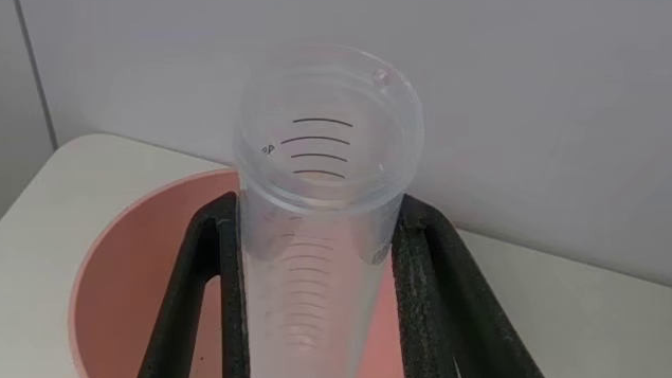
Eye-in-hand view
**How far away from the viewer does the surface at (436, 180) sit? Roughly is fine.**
Around 40 centimetres

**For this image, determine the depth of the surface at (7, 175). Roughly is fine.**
Around 49 centimetres

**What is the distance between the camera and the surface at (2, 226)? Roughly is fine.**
Around 39 centimetres

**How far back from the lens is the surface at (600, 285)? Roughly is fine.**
Around 40 centimetres

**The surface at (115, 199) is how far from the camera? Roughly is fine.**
Around 41 centimetres

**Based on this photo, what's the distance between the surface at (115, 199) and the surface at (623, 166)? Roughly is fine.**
Around 28 centimetres

